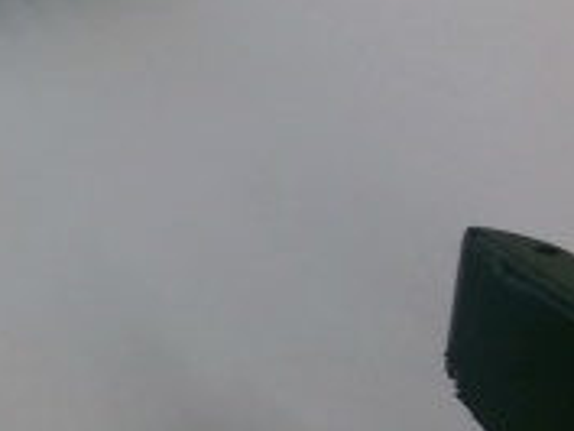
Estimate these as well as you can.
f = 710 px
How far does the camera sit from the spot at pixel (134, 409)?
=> 163 mm
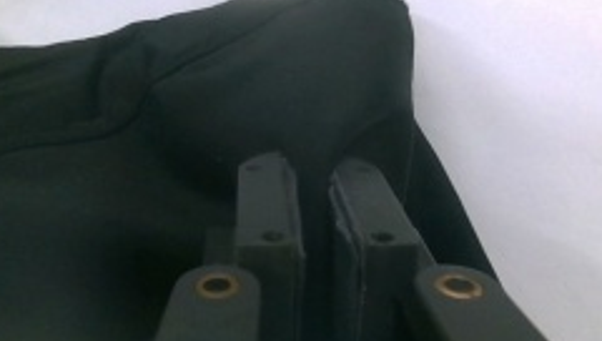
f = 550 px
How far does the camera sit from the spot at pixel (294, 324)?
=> 80 mm
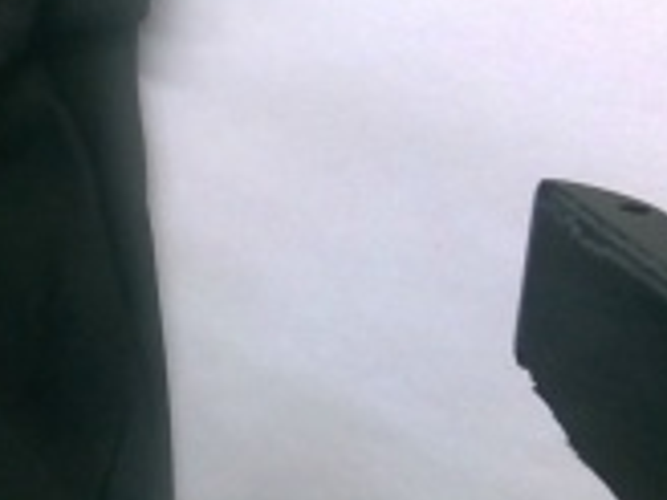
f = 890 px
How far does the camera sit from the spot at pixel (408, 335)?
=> 172 mm
